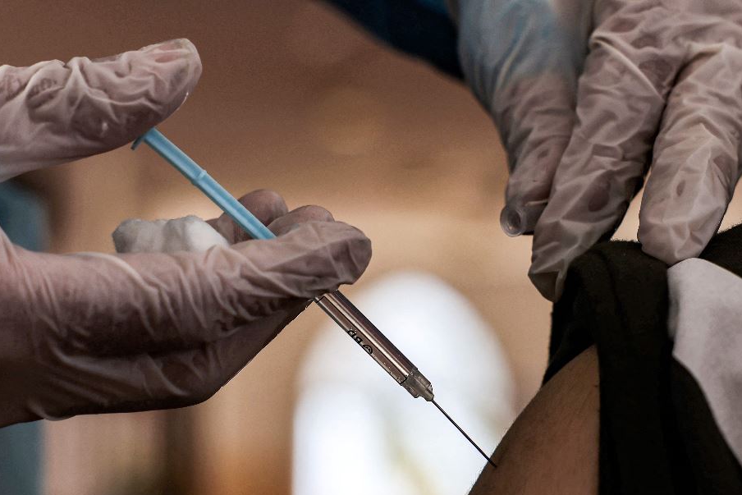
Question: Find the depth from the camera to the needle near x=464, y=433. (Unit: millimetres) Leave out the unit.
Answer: 331

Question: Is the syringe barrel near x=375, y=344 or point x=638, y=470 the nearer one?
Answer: point x=638, y=470

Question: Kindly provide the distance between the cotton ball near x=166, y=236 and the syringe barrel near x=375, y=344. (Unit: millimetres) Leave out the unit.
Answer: 64

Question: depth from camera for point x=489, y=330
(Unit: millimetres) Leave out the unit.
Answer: 462

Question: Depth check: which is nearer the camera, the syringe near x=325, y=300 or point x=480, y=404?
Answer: syringe near x=325, y=300

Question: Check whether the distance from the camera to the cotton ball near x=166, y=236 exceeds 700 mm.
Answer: No.

